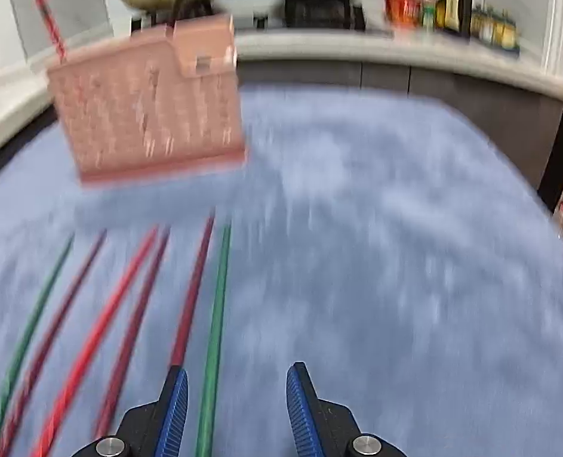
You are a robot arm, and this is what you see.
<question>How much farther away does the surface at (314, 282) sit than the surface at (45, 451) in cm? Return JSON.</question>
<answer>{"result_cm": 9.6}</answer>
<question>Work out how far the surface at (217, 293) is from the camera's viewpoint. I need it in cm. Return JSON.</question>
<answer>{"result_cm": 23.4}</answer>
<question>Give me the range from the camera to the surface at (200, 79). I need it in cm. Return JSON.</question>
<answer>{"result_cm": 31.4}</answer>
<question>i need the depth for the surface at (31, 445)
I need it in cm. Return JSON.</question>
<answer>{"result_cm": 14.6}</answer>
<question>Need depth of the surface at (74, 234) from the camera. I need it in cm. Return JSON.</question>
<answer>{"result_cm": 29.4}</answer>
<question>Range to the surface at (42, 250) in cm? Return JSON.</question>
<answer>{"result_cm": 27.7}</answer>
